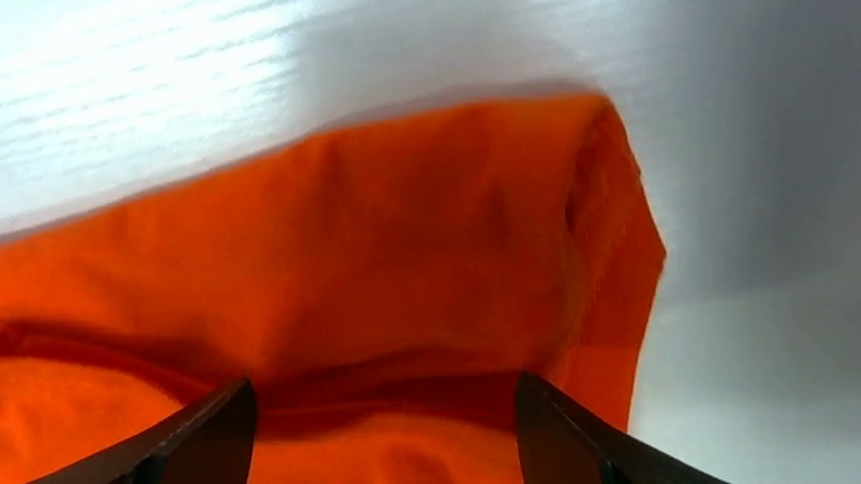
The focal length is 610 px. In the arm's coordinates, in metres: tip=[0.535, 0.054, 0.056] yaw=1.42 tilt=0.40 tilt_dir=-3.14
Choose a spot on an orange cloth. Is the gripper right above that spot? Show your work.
Orange cloth: pixel (377, 270)
Spot straight below the gripper: (388, 362)
Gap right in the image ~ -0.003 m
Gap up in the image ~ 0.026 m
Image right, in the arm's axes = (cos(yaw), sin(yaw)) = (cos(1.42), sin(1.42)) = (0.150, 0.989)
Image up, in the arm's axes = (-sin(yaw), cos(yaw)) = (-0.989, 0.150)
Move = gap right * image right + gap up * image up = -0.003 * (0.150, 0.989) + 0.026 * (-0.989, 0.150) = (-0.026, 0.001) m
New position = tip + move = (0.535, 0.054) + (-0.026, 0.001) = (0.509, 0.055) m
Distance to move = sqrt((-0.026)**2 + 0.001**2) = 0.026 m
Lined up (within 0.02 m)? 0.026 >= 0.02, so no
